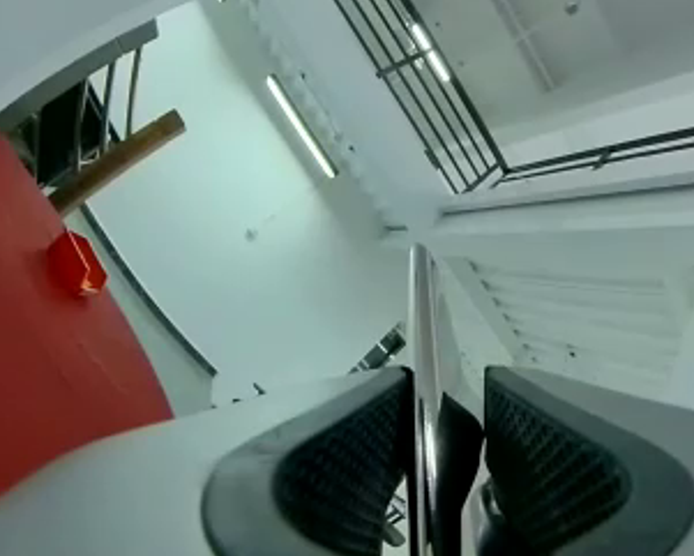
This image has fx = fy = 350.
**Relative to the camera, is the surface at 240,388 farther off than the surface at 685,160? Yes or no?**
yes

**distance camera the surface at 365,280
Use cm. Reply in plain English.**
About 453 cm from the camera.

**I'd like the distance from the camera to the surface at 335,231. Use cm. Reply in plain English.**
Roughly 429 cm from the viewpoint.

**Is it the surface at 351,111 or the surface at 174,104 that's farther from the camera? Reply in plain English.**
The surface at 174,104 lies farther out.

